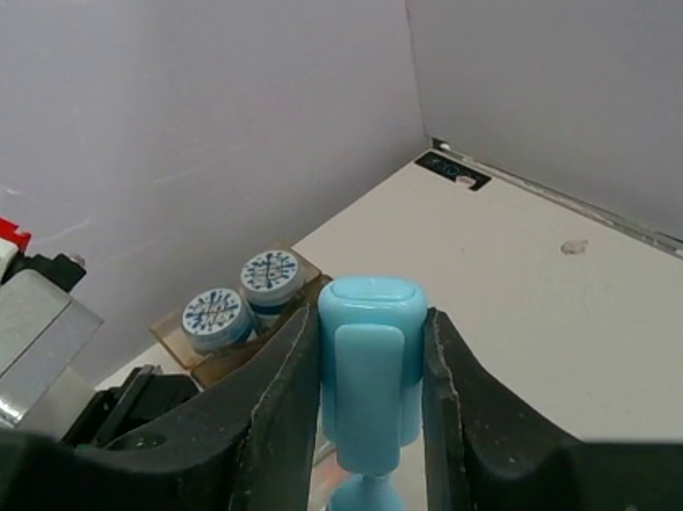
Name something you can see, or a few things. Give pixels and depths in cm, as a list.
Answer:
- light blue cap (368, 386): 13.7 cm

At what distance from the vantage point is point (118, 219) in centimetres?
67.6

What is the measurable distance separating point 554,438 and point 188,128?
0.651 m

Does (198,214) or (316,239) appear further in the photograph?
(316,239)

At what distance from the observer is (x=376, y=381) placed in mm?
136

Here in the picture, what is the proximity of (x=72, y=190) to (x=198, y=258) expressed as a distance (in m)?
0.170

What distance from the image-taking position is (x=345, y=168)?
84.9cm

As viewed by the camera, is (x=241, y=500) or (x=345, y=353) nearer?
(x=241, y=500)

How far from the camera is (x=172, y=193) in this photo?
702 millimetres

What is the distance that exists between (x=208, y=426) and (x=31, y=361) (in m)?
0.088

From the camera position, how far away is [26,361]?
0.152 metres

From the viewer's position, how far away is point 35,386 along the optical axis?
15.0 cm

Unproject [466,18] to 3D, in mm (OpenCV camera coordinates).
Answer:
(146, -276, 734)

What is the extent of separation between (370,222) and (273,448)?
70.6 cm

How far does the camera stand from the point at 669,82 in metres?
0.589

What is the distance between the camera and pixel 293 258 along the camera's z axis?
0.655 meters

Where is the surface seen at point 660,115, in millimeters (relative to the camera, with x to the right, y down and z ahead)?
(321, -141, 615)

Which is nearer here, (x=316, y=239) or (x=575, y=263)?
(x=575, y=263)
